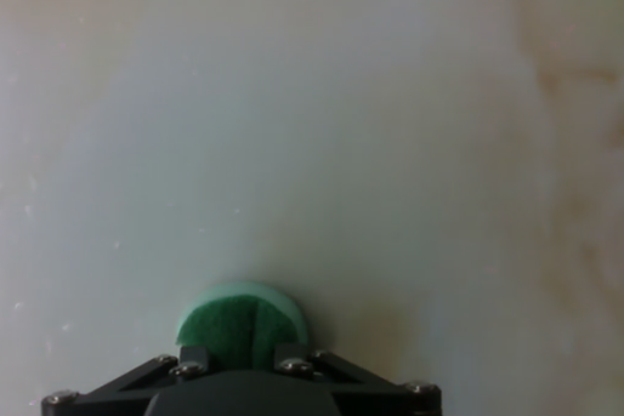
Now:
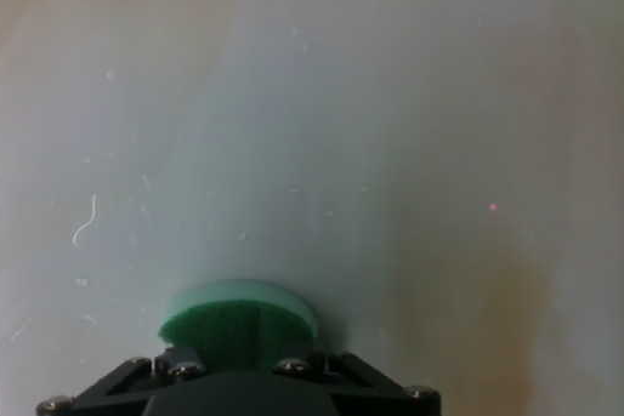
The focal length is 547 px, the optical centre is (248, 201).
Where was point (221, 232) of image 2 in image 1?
[92, 240]
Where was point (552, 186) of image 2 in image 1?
[412, 230]
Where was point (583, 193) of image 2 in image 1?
[442, 240]
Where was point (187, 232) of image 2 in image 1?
[60, 236]
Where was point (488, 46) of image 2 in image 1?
[359, 90]
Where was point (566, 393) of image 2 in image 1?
out of view
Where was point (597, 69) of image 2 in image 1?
[464, 122]
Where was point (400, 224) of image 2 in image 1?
[262, 251]
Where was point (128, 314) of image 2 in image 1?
out of view
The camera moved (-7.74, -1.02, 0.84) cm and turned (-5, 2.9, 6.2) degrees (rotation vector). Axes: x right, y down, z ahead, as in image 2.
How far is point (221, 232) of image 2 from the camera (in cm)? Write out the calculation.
Same point in image 1: (92, 240)
Lens distortion: small
Corrected for the turn = (92, 240) rotated by (5, -2.9, -6.2) degrees = (65, 211)
Parallax in x = 65 - 221 = -156 px
Pixels from centre = 65 - 248 = -183 px
Depth = (focal length * move right - pixels from centre * move ahead) / parallax = (547 * (-7.74) - (-183) * 0.84) / (-156) = (-4233.78 - (-153.72)) / (-156) = -4080.06 / (-156) = 26.2 cm
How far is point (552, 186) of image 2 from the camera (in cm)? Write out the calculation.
Same point in image 1: (412, 230)
Lens distortion: small
Corrected for the turn = (412, 230) rotated by (5, -2.9, -6.2) degrees = (382, 166)
Parallax in x = 382 - 552 = -170 px
Pixels from centre = 382 - 248 = 134 px
Depth = (focal length * move right - pixels from centre * move ahead) / parallax = (547 * (-7.74) - 134 * 0.84) / (-170) = (-4233.78 - 112.56) / (-170) = -4346.34 / (-170) = 25.6 cm
